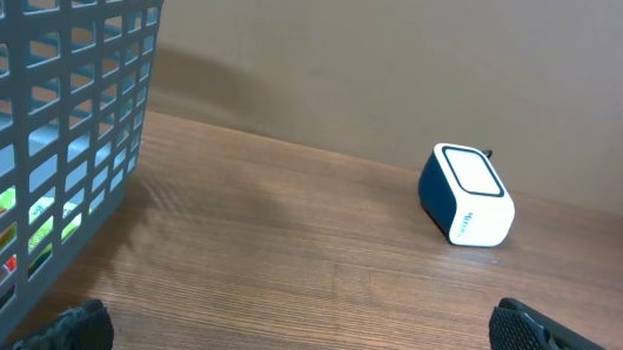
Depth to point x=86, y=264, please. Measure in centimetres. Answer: approximately 30.8 centimetres
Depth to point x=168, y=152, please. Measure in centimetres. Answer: approximately 50.1 centimetres
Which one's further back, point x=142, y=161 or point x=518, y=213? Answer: point x=518, y=213
